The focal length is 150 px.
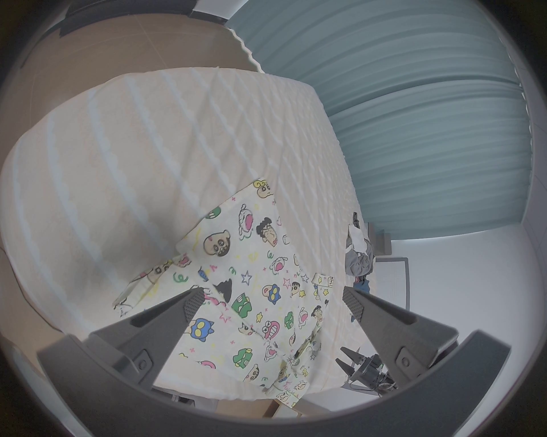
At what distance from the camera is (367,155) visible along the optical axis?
3.925 ft

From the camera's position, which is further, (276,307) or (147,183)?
(276,307)

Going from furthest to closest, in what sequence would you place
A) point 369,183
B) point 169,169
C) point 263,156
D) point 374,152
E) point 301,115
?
point 369,183 > point 374,152 > point 301,115 > point 263,156 > point 169,169

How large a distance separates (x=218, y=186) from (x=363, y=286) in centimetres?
102.7

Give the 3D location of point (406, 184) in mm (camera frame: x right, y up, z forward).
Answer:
(1360, 349, 1163)

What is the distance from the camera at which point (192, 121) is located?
8.71 inches

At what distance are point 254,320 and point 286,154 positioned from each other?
0.44 meters

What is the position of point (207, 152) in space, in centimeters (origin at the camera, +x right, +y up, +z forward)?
(-12.0, 12.1, 24.2)

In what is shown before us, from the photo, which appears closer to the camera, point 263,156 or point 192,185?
point 192,185

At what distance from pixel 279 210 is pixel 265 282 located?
0.17m

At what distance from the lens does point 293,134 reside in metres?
0.48

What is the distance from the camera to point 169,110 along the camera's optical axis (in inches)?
7.42

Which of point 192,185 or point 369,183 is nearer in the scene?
point 192,185

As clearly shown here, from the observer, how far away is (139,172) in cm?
15.6

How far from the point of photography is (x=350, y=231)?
0.83 m

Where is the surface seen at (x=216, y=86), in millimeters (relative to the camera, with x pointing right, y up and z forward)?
(-134, 315, 265)

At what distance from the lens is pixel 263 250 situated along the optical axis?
0.30 metres

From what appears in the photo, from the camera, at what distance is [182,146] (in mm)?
207

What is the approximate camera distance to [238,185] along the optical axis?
28.6cm

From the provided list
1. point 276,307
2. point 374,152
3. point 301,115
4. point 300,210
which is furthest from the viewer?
point 374,152

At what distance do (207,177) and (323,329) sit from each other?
0.66 m

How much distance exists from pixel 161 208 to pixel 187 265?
87mm

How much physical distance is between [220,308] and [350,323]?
97.7 cm
